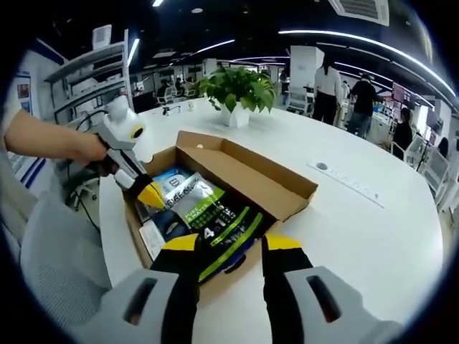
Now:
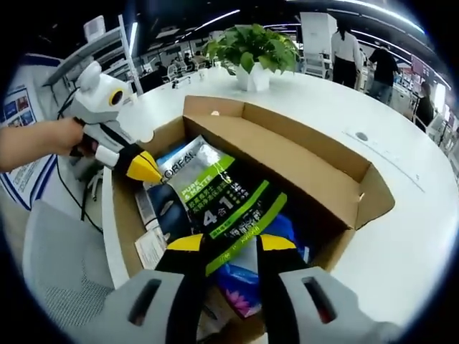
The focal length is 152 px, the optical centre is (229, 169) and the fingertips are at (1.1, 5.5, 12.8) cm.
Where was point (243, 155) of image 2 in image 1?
[221, 182]
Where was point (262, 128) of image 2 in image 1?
[236, 160]
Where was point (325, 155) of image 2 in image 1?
[283, 181]
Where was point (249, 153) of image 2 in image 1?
[225, 180]
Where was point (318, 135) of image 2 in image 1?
[278, 167]
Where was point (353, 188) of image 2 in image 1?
[299, 203]
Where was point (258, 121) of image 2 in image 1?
[233, 154]
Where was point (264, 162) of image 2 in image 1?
[236, 187]
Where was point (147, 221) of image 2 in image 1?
[144, 220]
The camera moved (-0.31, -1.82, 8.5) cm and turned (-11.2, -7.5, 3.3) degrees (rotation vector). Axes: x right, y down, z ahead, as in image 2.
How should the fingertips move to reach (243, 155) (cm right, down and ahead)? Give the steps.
Same point in image 1: (221, 182)
Lens distortion: small
Without the rotation = (221, 182) rotated by (11.2, 7.5, -3.3) degrees = (241, 152)
Shift in y = 152 − 155 = -3 px, too small to triangulate
Depth by eye ≈ 15.8 cm
Right of the camera = (x − centre x) × depth ÷ focal length = (243 − 229) × 15.8 ÷ 152 = 1.5 cm
Down from the camera = (y − centre y) × depth ÷ focal length = (155 − 169) × 15.8 ÷ 152 = -1.5 cm
From the fingertips = (right, down, depth) − fingertips = (1.5, -1.5, 15.8) − (1.1, 5.5, 12.8) = (0.4, -7.0, 3.0) cm
Between the fingers? no
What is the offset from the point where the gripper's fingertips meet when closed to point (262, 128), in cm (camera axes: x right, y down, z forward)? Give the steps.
Same point in image 1: (236, 160)
Lens distortion: small
Without the rotation = (236, 160) rotated by (11.2, 7.5, -3.3) degrees = (255, 128)
Shift in x = 255 − 262 = -7 px, too small to triangulate
Depth by eye ≈ 29.6 cm
Right of the camera ≈ 6.7 cm
Down from the camera ≈ -8.4 cm
From the fingertips = (right, down, depth) − fingertips = (6.7, -8.4, 29.6) − (1.1, 5.5, 12.8) = (5.6, -13.9, 16.8) cm
Between the fingers? no
